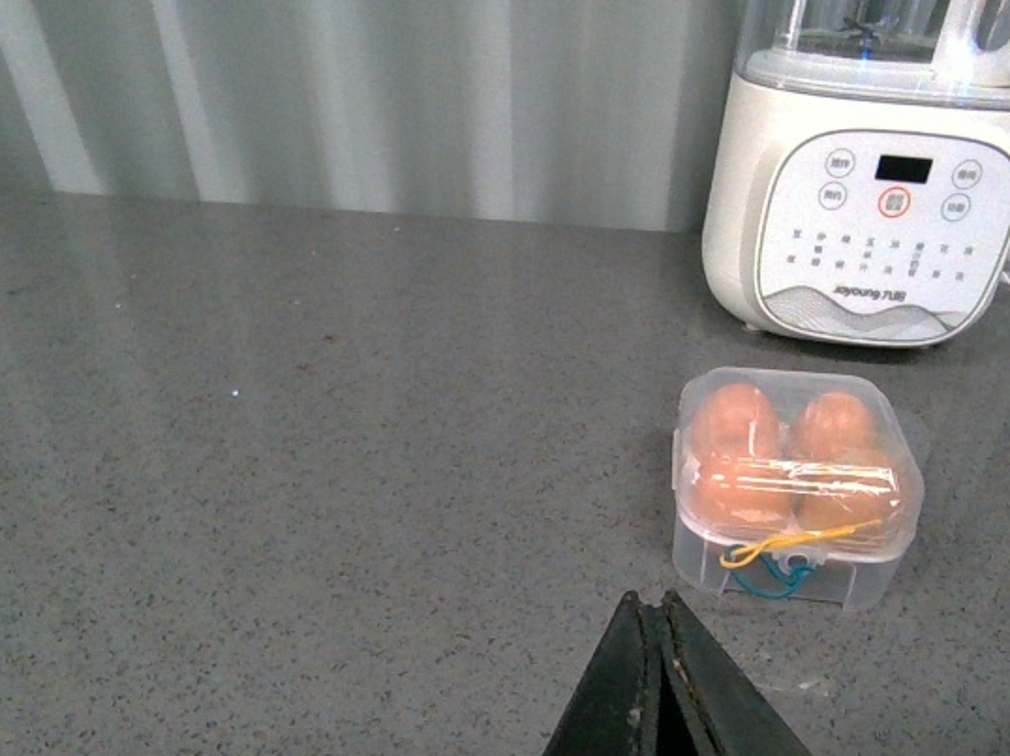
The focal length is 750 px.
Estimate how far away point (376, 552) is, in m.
0.337
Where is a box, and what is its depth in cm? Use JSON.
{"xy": [795, 473], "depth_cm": 30.4}
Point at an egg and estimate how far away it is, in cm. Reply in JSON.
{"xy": [838, 423], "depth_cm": 33.6}
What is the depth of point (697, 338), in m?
0.540
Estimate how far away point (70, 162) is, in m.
0.747
